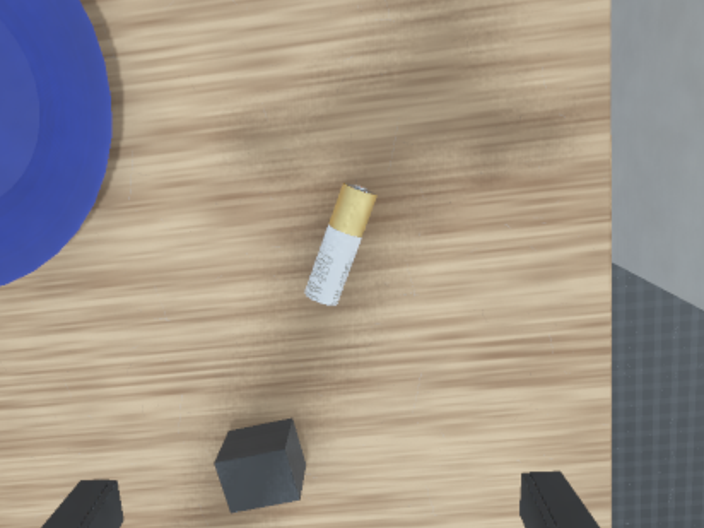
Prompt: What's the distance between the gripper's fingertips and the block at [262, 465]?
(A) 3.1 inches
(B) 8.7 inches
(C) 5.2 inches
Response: B

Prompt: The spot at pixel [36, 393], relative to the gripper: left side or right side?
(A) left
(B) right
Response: A

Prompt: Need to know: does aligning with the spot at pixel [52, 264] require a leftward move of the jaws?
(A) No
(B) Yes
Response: B

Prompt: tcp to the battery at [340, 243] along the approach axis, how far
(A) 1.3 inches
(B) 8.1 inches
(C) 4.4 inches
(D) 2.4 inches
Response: B

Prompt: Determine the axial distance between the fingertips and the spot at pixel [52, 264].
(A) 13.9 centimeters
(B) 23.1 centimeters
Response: B

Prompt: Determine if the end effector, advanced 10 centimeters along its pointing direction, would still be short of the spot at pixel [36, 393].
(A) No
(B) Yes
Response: B

